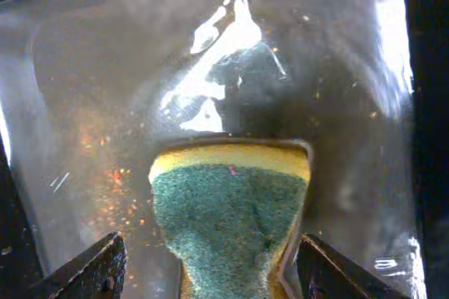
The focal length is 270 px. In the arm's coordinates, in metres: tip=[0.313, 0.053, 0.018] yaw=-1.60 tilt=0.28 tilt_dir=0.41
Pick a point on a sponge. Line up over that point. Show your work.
Sponge: at (229, 207)
Where the gripper would land: (209, 247)
Gap right in the image ≈ 0.007 m
Gap up in the image ≈ 0.017 m
Image right, in the arm's axes = (cos(yaw), sin(yaw)) = (cos(-1.60), sin(-1.60)) = (-0.029, -1.000)
Image up, in the arm's axes = (-sin(yaw), cos(yaw)) = (1.000, -0.029)
Move = gap right × image right + gap up × image up = 0.007 × (-0.029, -1.000) + 0.017 × (1.000, -0.029) = (0.017, -0.007) m
Target = tip + move = (0.313, 0.053) + (0.017, -0.007) = (0.330, 0.046) m
Length of the move = √(0.017² + (-0.007)²) = 0.018 m
Lined up before the move (within 0.02 m)? 0.018 < 0.02, so yes
